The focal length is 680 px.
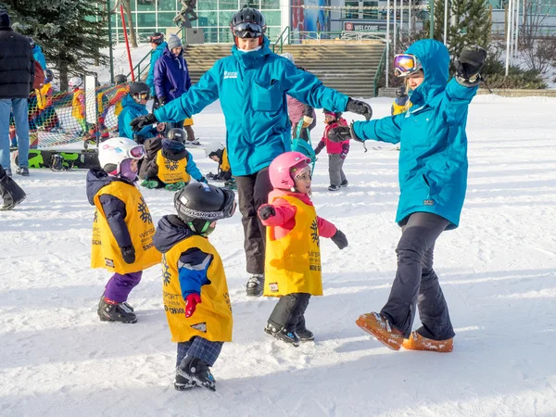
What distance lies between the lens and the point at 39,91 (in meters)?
12.0

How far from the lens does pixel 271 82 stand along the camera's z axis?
4625mm

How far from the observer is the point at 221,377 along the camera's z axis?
347 centimetres

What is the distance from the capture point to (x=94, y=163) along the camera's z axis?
32.7 ft

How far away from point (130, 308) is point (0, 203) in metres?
4.09

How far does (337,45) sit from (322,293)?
29283 millimetres

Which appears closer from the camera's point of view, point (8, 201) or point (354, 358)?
point (354, 358)

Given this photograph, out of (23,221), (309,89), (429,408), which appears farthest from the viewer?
(23,221)

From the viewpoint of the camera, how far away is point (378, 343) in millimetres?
3957

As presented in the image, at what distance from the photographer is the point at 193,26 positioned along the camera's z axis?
38.3 meters

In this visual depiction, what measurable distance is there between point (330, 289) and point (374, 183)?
4380mm

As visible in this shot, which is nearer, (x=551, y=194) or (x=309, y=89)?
(x=309, y=89)

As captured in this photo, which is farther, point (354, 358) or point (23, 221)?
point (23, 221)

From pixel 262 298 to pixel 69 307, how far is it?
1.29 meters

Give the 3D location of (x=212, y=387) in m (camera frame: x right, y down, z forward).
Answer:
(-0.32, 0.87, 3.28)

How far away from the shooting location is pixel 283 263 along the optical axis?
3.86 meters

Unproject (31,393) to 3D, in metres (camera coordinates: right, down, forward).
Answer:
(-1.18, 0.89, 3.27)

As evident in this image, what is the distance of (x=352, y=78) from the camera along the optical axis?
28.5 metres

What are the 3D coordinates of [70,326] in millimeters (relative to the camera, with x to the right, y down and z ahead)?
(-1269, 724, 4168)

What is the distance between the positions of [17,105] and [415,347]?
6861mm

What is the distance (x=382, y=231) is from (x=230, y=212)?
351cm

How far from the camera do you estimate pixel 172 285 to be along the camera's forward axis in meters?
3.38

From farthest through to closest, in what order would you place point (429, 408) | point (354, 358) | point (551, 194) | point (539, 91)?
point (539, 91)
point (551, 194)
point (354, 358)
point (429, 408)
